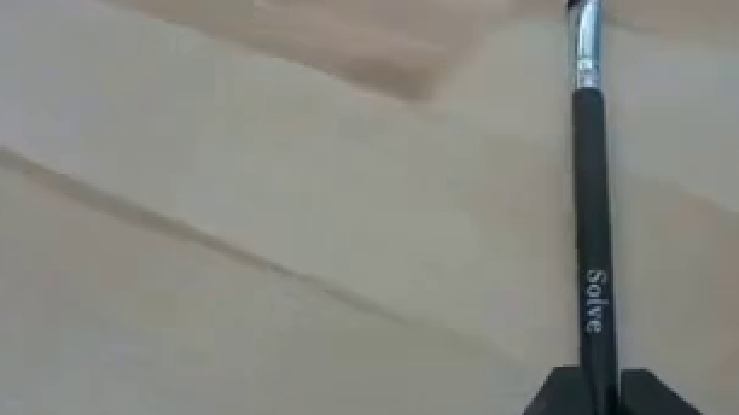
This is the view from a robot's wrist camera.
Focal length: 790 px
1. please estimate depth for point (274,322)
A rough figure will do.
121mm
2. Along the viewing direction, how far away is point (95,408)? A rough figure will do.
117mm
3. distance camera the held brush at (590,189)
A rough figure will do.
116mm
